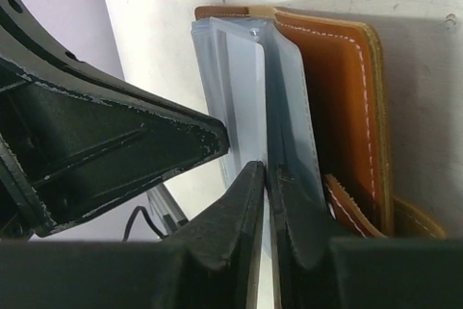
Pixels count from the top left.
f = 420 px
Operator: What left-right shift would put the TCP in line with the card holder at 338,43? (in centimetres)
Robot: About 1.9 centimetres to the right, I think.
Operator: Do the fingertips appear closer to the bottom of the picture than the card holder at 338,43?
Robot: Yes.
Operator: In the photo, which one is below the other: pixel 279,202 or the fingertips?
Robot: In the photo, pixel 279,202 is below the fingertips.
